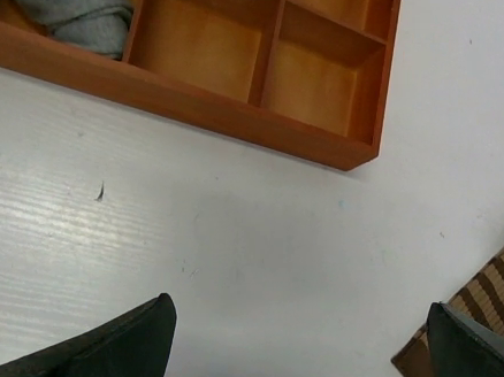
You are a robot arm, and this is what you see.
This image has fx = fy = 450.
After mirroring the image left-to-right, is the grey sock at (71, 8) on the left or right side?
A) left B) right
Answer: B
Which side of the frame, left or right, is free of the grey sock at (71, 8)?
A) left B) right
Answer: B
